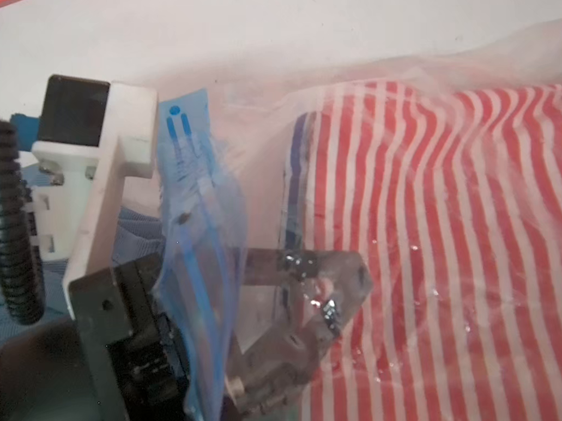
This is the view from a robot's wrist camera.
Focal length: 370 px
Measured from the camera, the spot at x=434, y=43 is 0.268 m away.
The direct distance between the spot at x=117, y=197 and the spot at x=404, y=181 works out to 0.158 m.
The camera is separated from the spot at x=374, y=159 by 0.227 m.
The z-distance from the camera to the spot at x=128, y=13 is 0.340 m.
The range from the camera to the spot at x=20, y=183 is 0.096 m.
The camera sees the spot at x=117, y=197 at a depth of 0.123 m.
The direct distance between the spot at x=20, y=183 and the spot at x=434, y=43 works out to 0.263 m.
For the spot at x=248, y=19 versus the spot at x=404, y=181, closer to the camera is the spot at x=404, y=181.
